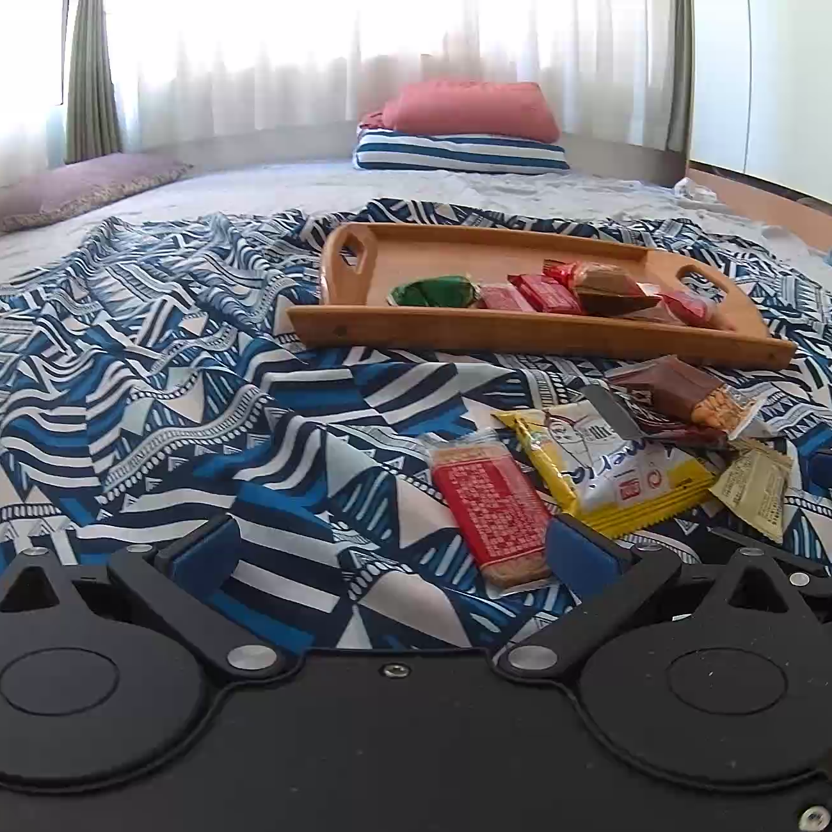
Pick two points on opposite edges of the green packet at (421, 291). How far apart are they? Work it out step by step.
Real size ≈ 5.6 cm
Opposite edges: (391, 291), (477, 291)
Apparent size = 477 − 391 = 86 px
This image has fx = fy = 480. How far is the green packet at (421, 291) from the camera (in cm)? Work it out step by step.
Depth = focal length × real size ÷ apparent size = 480 × 5.6 ÷ 86 = 31.3 cm
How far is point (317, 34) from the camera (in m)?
1.281
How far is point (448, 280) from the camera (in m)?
0.294
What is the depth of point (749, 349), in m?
0.275
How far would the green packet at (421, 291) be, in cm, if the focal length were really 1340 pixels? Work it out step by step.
Depth = focal length × real size ÷ apparent size = 1340 × 5.6 ÷ 86 = 87.3 cm
